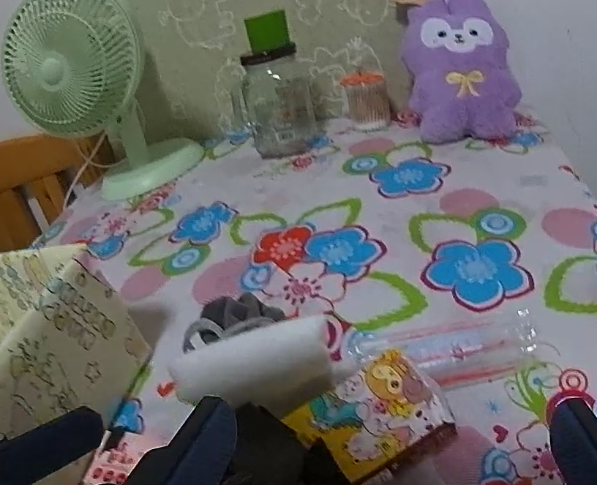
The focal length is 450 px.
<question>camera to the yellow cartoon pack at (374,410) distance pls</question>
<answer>Somewhere near 19.3 cm.</answer>
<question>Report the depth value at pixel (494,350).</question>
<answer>22.8 cm from the camera.</answer>
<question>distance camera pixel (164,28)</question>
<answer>The depth is 65.9 cm.</answer>
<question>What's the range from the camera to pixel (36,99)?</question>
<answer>Roughly 50.5 cm.</answer>
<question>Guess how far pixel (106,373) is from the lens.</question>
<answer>Its depth is about 26.7 cm.</answer>
